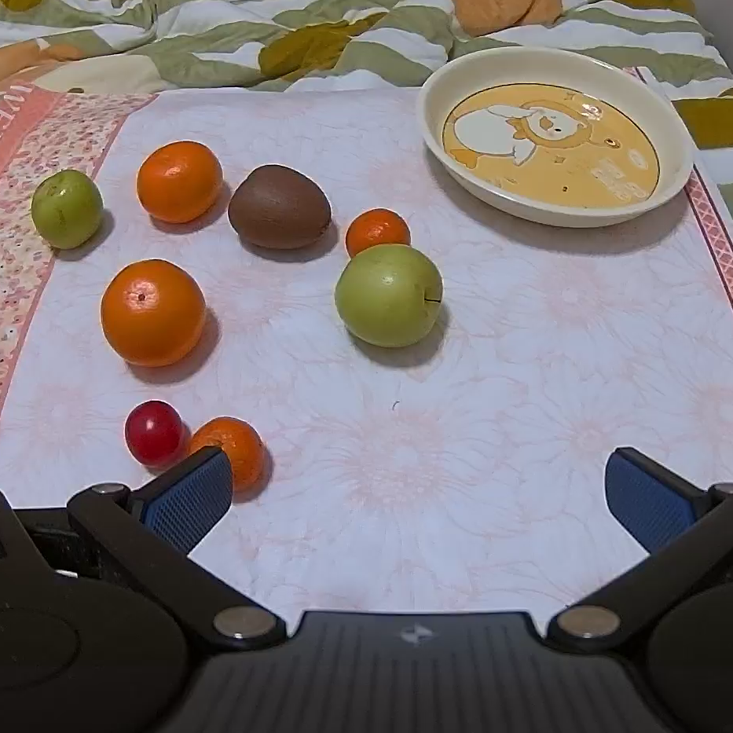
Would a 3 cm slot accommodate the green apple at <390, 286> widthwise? no
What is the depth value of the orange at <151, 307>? roughly 28.0 cm
